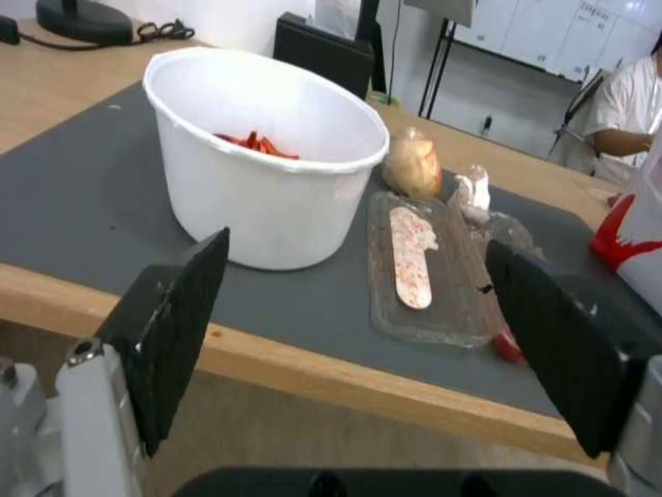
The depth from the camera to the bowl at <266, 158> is 22.7 cm.
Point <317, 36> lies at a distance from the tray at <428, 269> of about 45.3 cm.
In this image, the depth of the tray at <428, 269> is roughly 35.9 cm.
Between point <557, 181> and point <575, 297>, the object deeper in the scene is point <557, 181>.
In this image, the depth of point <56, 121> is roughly 37.5 cm.
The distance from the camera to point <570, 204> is 66.5 cm.
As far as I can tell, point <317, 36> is 64.6 cm from the camera.
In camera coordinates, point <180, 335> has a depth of 9.1 cm.
